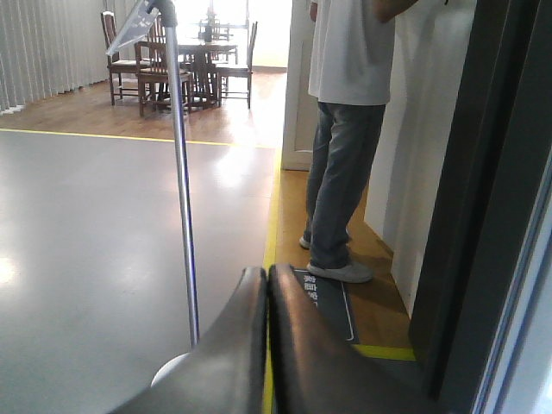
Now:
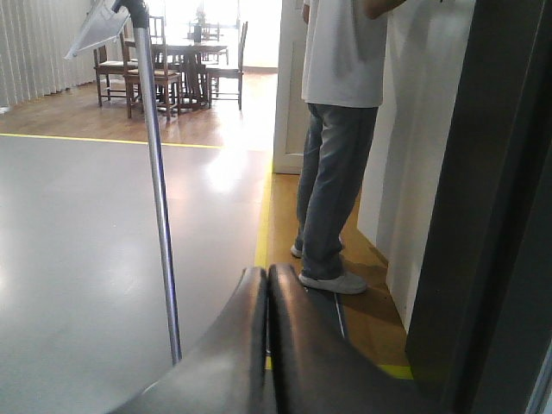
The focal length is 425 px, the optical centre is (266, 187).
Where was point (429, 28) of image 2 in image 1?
[434, 28]
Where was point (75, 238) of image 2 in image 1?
[93, 229]
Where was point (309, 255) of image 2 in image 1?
[317, 246]
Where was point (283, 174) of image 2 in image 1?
[291, 170]
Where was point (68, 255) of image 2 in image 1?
[87, 244]
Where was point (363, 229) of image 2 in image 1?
[370, 222]
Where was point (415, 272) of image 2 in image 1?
[418, 262]
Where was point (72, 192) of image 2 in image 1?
[89, 186]
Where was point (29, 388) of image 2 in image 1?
[55, 364]
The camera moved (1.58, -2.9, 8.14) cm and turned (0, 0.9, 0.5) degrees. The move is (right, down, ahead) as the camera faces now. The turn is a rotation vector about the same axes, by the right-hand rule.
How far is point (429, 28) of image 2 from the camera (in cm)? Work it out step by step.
Match in image 1: (434, 28)
Lens distortion: small
Without the rotation = (434, 28) rotated by (0, -0.9, -0.5) degrees = (425, 28)
Shift in x = 425 - 429 = -4 px, too small to triangulate
Estimated depth ≈ 140.1 cm
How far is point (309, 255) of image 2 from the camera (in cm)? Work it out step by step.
Match in image 1: (317, 246)
Lens distortion: small
Without the rotation = (317, 246) rotated by (0, -0.9, -0.5) degrees = (311, 245)
Shift in y = 245 - 255 = -10 px
Pixels from centre = 245 - 187 = 58 px
Depth = (focal length * move down - pixels from centre * move ahead) / shift = (425 * (-2.9) - 58 * 8.14) / (-10) = (-1232.5 - 472.12) / (-10) = -1704.62 / (-10) = 170.5 cm
